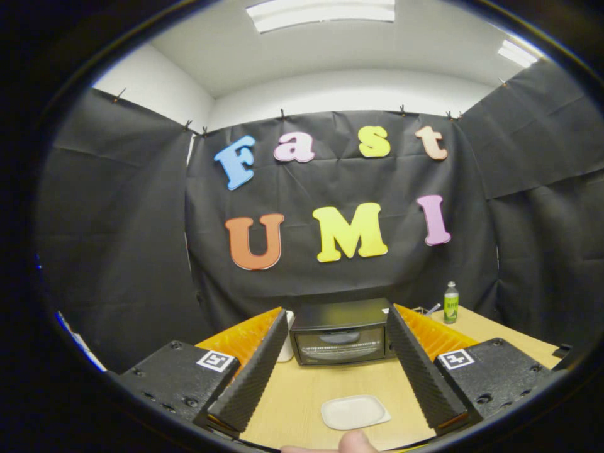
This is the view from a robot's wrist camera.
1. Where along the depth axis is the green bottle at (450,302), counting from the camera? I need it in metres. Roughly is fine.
0.57 metres
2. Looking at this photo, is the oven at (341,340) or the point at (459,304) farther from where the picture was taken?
the point at (459,304)
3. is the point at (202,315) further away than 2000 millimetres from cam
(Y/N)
N
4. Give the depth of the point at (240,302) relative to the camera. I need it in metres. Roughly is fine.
0.95 metres
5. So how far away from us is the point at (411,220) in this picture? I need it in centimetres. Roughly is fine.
95 centimetres
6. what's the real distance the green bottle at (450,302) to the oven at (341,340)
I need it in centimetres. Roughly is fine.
47 centimetres
